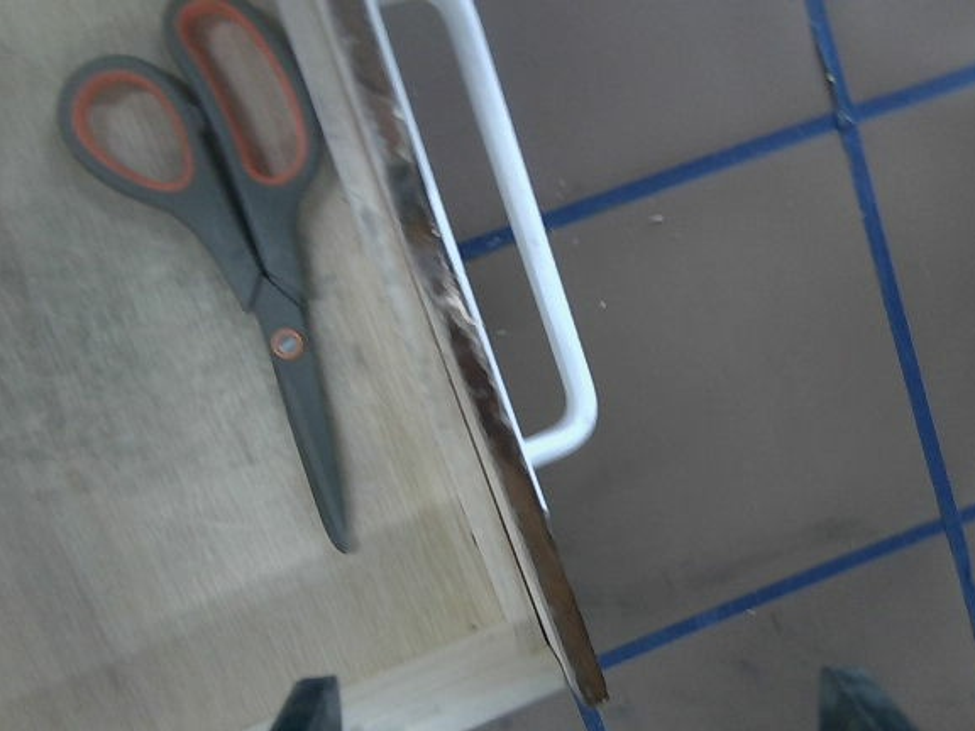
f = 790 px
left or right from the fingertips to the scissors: left
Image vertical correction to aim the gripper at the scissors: up
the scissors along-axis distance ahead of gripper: 119 mm
